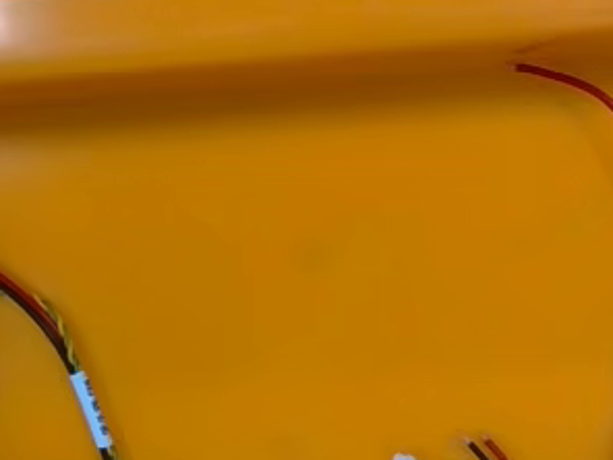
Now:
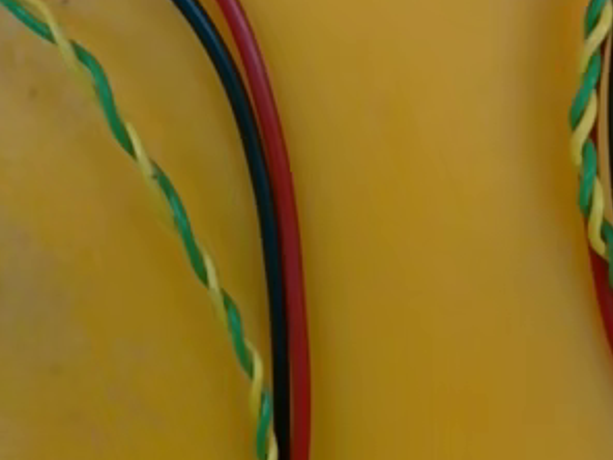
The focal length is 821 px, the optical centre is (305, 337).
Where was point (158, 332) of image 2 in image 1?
out of view
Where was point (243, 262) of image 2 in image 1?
out of view
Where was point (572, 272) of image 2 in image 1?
out of view
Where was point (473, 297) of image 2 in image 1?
out of view
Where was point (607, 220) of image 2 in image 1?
out of view
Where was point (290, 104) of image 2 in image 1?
out of view
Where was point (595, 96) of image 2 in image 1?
out of view
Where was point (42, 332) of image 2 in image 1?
out of view
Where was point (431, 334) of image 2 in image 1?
out of view
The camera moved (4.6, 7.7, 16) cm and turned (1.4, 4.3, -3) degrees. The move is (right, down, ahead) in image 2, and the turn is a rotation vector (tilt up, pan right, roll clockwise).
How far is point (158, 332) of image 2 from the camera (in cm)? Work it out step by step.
Match in image 1: out of view, so can't triangulate
Depth ≈ 8.6 cm
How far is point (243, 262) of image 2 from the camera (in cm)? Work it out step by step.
Match in image 1: out of view, so can't triangulate
Depth ≈ 8.4 cm
